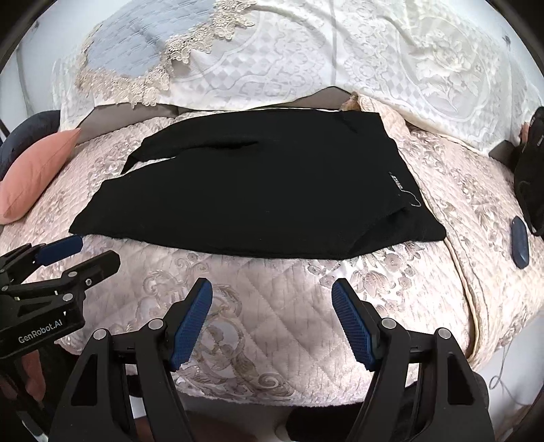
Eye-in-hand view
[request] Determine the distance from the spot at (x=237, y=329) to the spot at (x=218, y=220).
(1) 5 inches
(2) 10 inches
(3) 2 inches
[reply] 1
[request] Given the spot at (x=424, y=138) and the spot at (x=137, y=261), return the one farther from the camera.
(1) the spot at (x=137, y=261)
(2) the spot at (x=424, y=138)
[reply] 2
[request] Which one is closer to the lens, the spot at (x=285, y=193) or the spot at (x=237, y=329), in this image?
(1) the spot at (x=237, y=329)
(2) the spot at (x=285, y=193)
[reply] 1
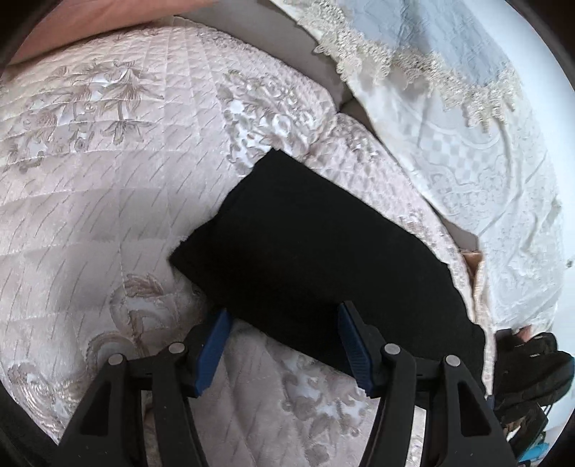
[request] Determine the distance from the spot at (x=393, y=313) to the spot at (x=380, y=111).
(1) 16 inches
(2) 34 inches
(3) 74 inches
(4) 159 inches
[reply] 1
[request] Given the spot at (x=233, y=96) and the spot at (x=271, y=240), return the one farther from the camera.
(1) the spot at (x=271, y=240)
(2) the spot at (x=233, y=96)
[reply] 2
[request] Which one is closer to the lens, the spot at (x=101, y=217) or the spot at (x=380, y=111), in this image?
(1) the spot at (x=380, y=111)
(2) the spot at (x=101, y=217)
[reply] 2
